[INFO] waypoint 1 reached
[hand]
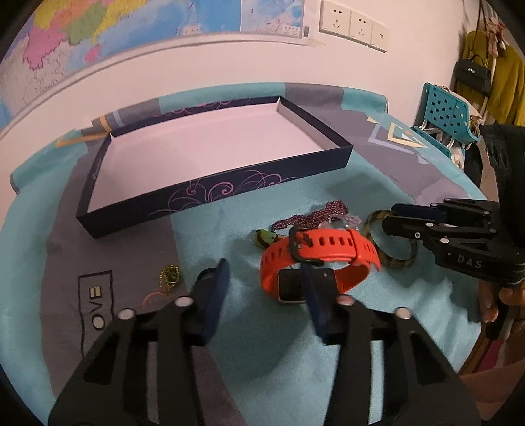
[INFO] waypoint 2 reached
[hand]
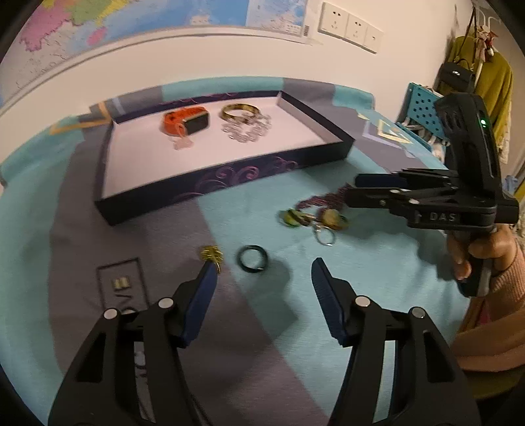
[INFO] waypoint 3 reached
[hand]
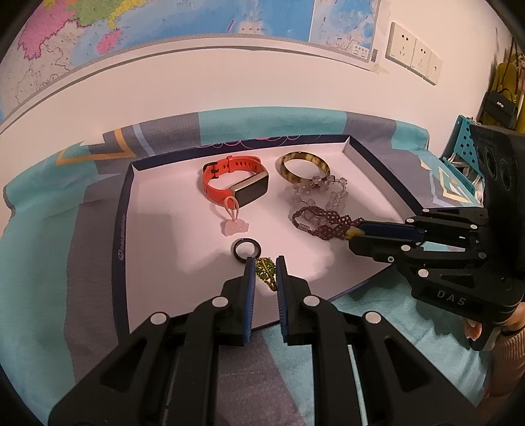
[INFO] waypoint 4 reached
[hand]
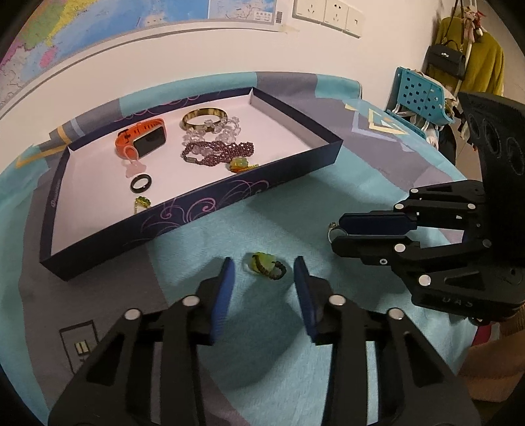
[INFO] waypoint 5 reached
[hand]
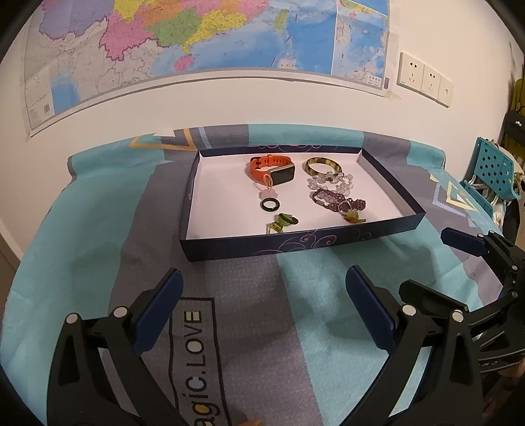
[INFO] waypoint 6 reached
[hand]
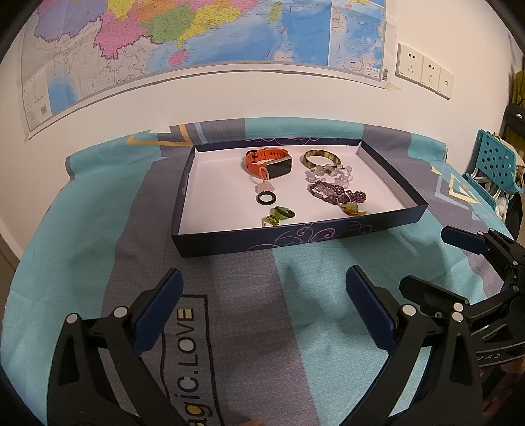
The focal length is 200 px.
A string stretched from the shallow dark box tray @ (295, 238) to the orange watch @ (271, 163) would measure 112mm.
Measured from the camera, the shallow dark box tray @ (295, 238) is 182mm away.
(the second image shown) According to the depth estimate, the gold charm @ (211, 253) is 138mm from the camera.
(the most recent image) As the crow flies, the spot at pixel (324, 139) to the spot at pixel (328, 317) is 277mm.
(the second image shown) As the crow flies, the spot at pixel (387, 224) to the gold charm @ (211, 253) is 176mm.
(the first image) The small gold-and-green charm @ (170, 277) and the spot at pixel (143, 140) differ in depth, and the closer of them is the small gold-and-green charm @ (170, 277).
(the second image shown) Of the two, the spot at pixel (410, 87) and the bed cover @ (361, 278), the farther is the spot at pixel (410, 87).
